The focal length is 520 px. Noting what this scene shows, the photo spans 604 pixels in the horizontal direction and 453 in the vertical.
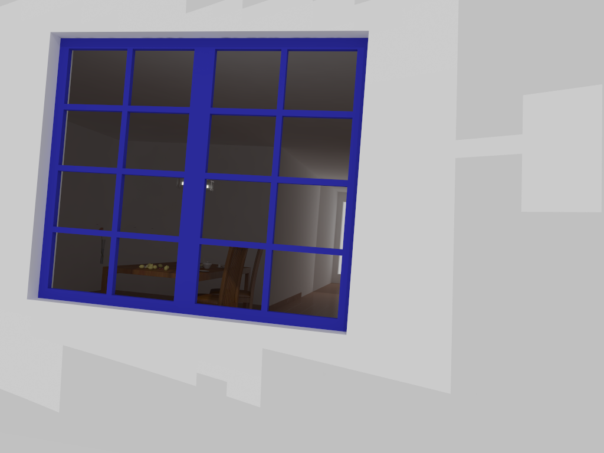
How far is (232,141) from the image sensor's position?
773 cm

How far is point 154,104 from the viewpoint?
5.77 m

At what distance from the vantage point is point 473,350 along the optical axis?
232 cm

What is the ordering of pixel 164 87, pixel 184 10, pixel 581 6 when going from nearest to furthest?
pixel 581 6 < pixel 184 10 < pixel 164 87

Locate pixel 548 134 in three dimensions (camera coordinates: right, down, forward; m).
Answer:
(1.08, -0.40, 2.29)

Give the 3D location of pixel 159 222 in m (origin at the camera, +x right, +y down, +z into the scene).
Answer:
(-2.25, -0.06, 8.25)

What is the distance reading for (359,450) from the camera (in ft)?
7.87

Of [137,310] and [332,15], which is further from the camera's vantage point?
[137,310]

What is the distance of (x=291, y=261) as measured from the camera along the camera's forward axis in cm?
916

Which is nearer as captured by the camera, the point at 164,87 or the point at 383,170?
the point at 383,170

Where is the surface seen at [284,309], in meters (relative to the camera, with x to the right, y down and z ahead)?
(-0.28, 1.32, 8.32)

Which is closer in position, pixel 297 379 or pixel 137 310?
pixel 297 379

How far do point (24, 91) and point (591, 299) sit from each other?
2.98 metres

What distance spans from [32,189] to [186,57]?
6.02ft

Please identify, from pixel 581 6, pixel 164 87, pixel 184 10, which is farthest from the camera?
pixel 164 87

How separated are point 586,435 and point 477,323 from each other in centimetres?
63

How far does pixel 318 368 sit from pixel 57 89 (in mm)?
2052

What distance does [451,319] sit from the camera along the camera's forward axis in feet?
7.68

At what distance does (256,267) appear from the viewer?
5750mm

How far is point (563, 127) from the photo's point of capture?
2.28 metres

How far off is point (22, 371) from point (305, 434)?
1.53 meters

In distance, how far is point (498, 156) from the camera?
2329 millimetres

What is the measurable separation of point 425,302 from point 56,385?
1.93 metres
